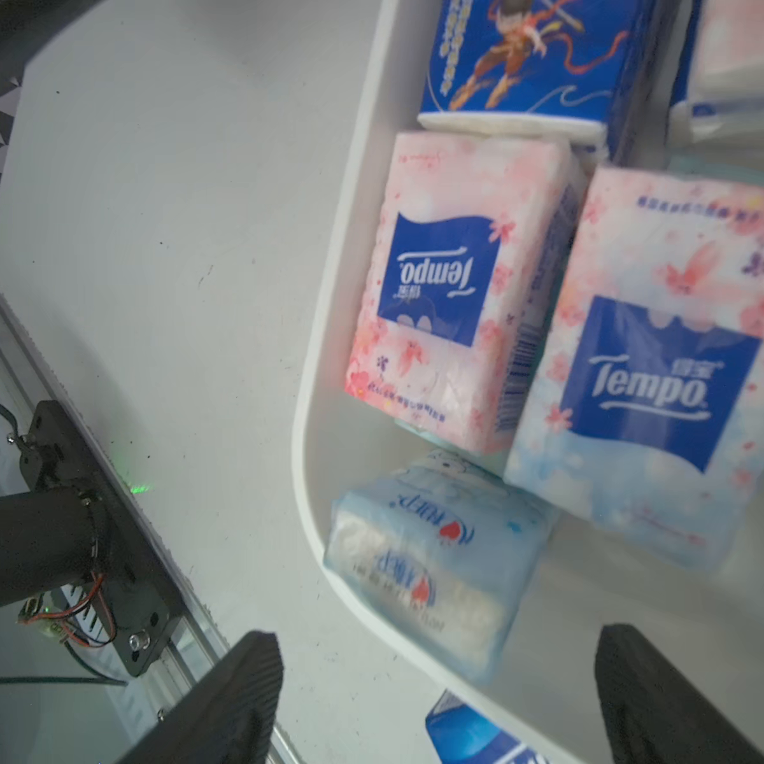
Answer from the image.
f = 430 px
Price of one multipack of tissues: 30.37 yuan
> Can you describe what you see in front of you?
A white bin holding several tissue packets sits on a pale surface, with black gripper fingers at the bottom and a black mounted part with wires on the left.
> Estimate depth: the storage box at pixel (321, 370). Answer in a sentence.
Along the camera's viewing axis, the storage box at pixel (321, 370) is 12 centimetres out.
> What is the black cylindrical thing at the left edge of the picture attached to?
A black mounting plate
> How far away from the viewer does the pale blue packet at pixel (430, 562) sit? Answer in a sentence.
The camera is separated from the pale blue packet at pixel (430, 562) by 10 centimetres.
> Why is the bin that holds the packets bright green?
The bin isn't green; it is white.
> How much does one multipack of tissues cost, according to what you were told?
One multipack of tissues costs 30.37 yuan.
